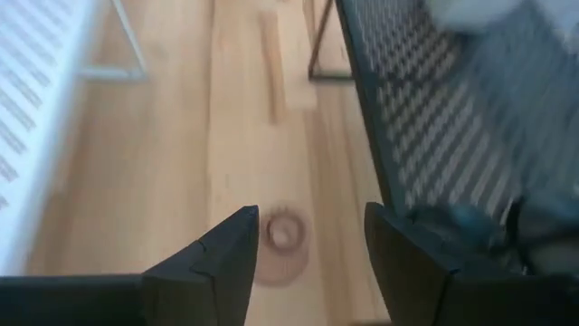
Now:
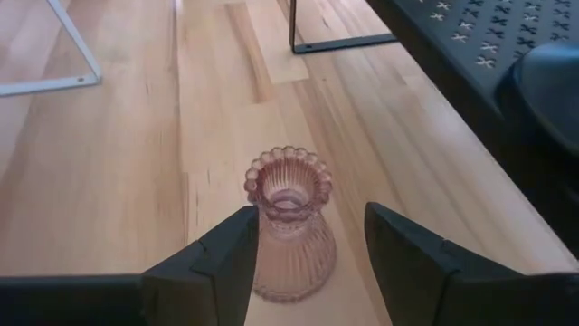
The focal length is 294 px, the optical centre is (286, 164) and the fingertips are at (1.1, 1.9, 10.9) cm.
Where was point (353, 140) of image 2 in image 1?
[338, 173]
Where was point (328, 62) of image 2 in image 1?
[336, 96]
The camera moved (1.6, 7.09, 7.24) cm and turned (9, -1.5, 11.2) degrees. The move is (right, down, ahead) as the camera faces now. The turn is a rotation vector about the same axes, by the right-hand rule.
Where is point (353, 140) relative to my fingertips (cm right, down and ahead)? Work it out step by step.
Same point in image 1: (338, 173)
Lens distortion: small
Without the rotation = (338, 173) rotated by (-9, 1.5, -11.2) degrees = (352, 208)
Disparity in y = 208 − 140 = 68 px
Pixels from centre = 208 − 164 = 44 px
Depth = (focal length × move down − pixels from centre × move ahead) ÷ disparity = (294 × 7.09 − 44 × 7.24) ÷ 68 = (2084.46 − 318.56) ÷ 68 = 1765.9 ÷ 68 = 26.0 cm
Right of the camera = (x − centre x) × depth ÷ focal length = (353 − 286) × 26.0 ÷ 294 = 5.9 cm
Down from the camera = (y − centre y) × depth ÷ focal length = (140 − 164) × 26.0 ÷ 294 = -2.1 cm
Offset = (right, down, depth) − fingertips = (5.9, -2.1, 26.0) − (1.1, 1.9, 10.9) = (4.8, -4.0, 15.1) cm
Between the fingers? no
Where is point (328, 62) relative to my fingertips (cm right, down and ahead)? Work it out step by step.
Same point in image 1: (336, 96)
Lens distortion: small
Without the rotation = (336, 96) rotated by (-9, 1.5, -11.2) degrees = (333, 134)
Disparity in y = 134 − 62 = 72 px
Pixels from centre = 134 − 164 = -30 px
Depth = (focal length × move down − pixels from centre × move ahead) ÷ disparity = (294 × 7.09 − (-30) × 7.24) ÷ 72 = (2084.46 − (-217.2)) ÷ 72 = 2301.66 ÷ 72 = 32.0 cm
Right of the camera = (x − centre x) × depth ÷ focal length = (328 − 286) × 32.0 ÷ 294 = 4.6 cm
Down from the camera = (y − centre y) × depth ÷ focal length = (62 − 164) × 32.0 ÷ 294 = -11.1 cm
Offset = (right, down, depth) − fingertips = (4.6, -11.1, 32.0) − (1.1, 1.9, 10.9) = (3.5, -13.0, 21.1) cm
Between the fingers? no
